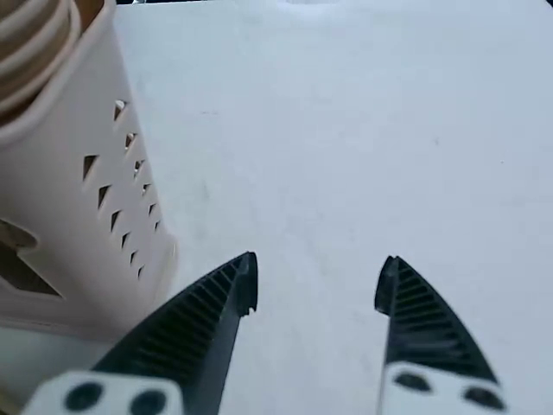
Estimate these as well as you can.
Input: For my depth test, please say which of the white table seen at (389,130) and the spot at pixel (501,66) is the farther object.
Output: Probably the spot at pixel (501,66).
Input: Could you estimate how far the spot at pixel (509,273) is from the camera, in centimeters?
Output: The camera is 24.9 centimeters from the spot at pixel (509,273).
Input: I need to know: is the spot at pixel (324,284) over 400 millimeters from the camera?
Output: no
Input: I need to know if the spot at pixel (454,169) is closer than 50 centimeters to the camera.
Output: yes
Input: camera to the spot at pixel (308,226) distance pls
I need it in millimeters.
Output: I'd say 258 millimeters.
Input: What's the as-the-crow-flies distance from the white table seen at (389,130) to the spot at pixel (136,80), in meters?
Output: Roughly 0.215 meters in a straight line.
